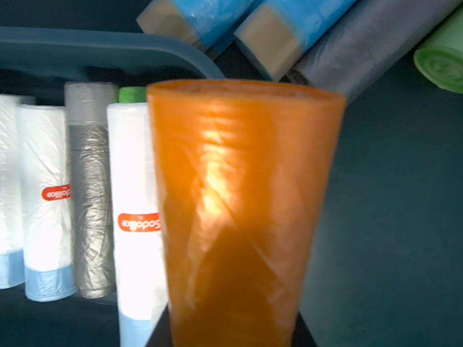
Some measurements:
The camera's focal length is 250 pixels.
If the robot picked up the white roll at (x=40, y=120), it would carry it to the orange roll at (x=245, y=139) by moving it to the right in the frame.
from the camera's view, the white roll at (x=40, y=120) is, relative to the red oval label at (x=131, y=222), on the left.
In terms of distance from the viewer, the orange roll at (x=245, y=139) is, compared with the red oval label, closer.
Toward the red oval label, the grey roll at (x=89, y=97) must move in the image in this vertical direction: down.
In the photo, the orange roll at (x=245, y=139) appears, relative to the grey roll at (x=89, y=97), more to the right.
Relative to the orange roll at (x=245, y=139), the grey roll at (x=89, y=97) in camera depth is farther.
